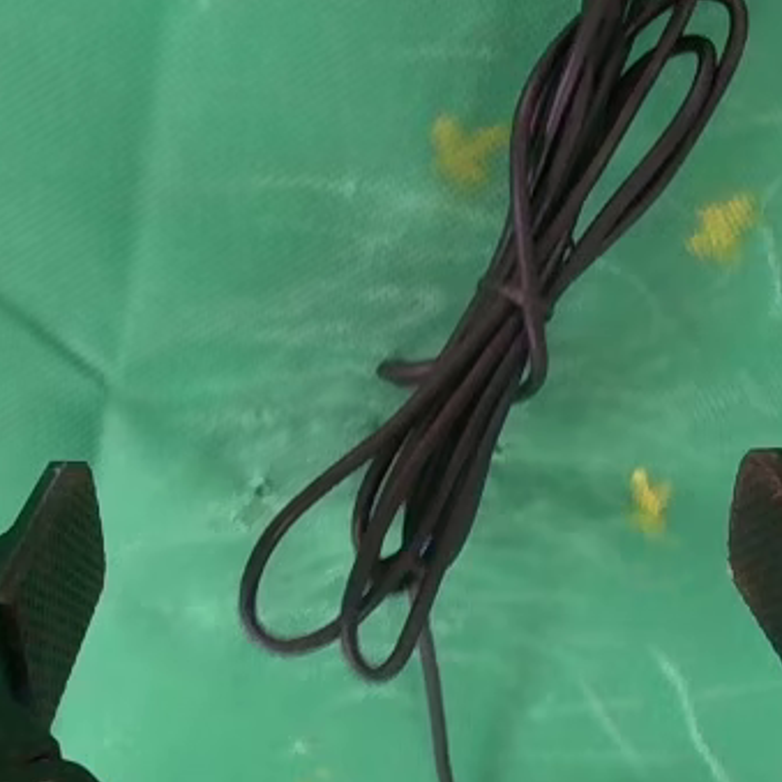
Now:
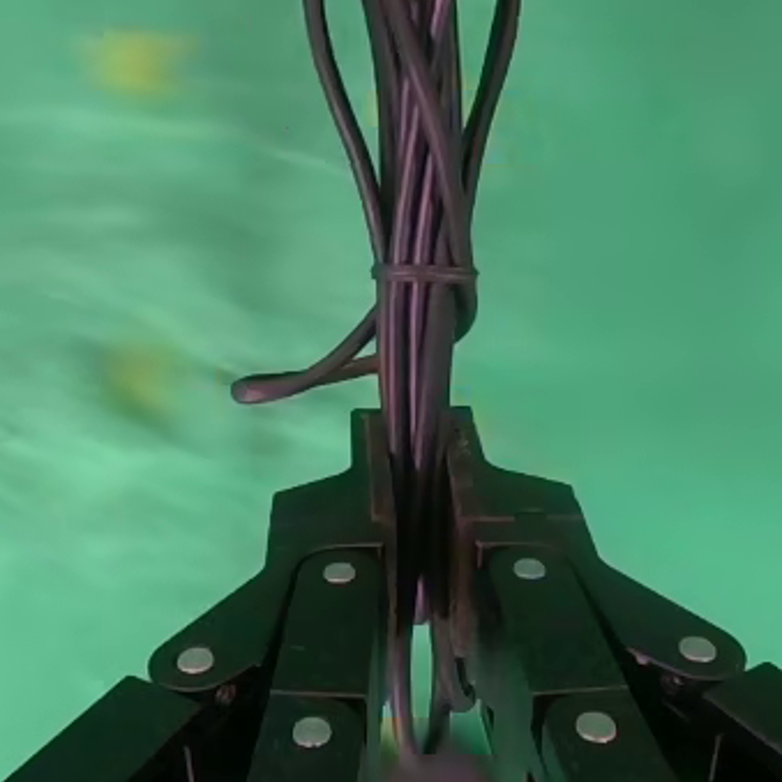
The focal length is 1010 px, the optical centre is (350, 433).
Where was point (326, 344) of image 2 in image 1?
[593, 449]
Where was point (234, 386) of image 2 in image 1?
[497, 478]
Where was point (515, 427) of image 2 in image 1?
hidden
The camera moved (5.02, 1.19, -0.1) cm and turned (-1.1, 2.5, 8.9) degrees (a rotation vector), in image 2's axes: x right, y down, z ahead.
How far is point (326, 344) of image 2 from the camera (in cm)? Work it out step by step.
Same point in image 1: (593, 449)
Lens distortion: small
With the camera's turn undone = (593, 449) rotated by (1.1, -2.5, -8.9) degrees = (545, 396)
Parallax in x = 545 - 326 = 219 px
Pixels from centre = 545 - 350 = 195 px
Depth = (focal length * move right - pixels from centre * move ahead) / parallax = (1010 * 5.02 - 195 * (-0.1)) / 219 = (5070.2 - (-19.5)) / 219 = 5089.7 / 219 = 23.2 cm
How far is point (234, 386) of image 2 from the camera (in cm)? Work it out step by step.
Same point in image 1: (497, 478)
Lens distortion: small
With the camera's turn undone = (497, 478) rotated by (1.1, -2.5, -8.9) degrees = (456, 439)
Parallax in x = 456 - 234 = 222 px
Pixels from centre = 456 - 350 = 106 px
Depth = (focal length * move right - pixels from centre * move ahead) / parallax = (1010 * 5.02 - 106 * (-0.1)) / 222 = (5070.2 - (-10.6)) / 222 = 5080.8 / 222 = 22.9 cm
